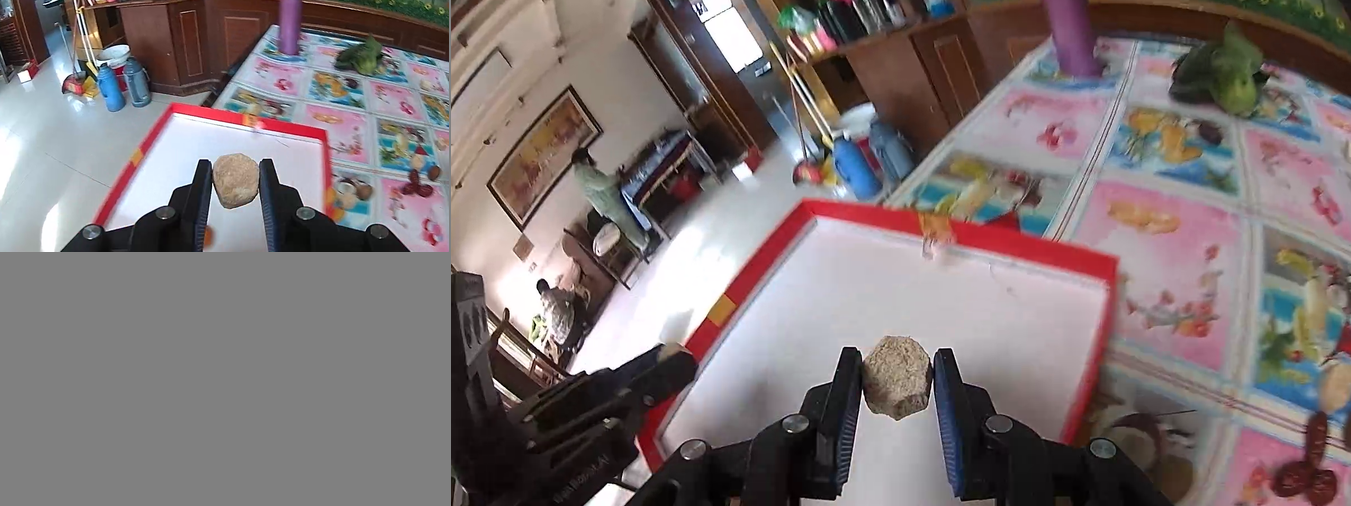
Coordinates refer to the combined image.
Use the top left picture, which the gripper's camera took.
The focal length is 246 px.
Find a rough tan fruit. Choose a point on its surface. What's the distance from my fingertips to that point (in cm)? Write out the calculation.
Where the fingertips would meet: at (233, 169), depth: about 13.1 cm
Rough tan fruit: at (235, 187), depth: about 11.0 cm
Forward = object depth - fingertip depth = 11.0 - 13.1 = -2.1 cm
Right of the fingertips: about 0.1 cm
Down from the fingertips: about 0.3 cm
Total distance = sqrt(forward^2 + right^2 + down^2) = sqrt((-2.1)^2 + 0.1^2 + 0.3^2) = 2.1 cm
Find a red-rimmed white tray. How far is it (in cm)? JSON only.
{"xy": [324, 158], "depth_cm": 34.3}
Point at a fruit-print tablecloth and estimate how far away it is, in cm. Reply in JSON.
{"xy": [395, 98], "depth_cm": 47.2}
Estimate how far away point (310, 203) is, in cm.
29.0
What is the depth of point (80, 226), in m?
0.948
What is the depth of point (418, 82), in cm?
52.4
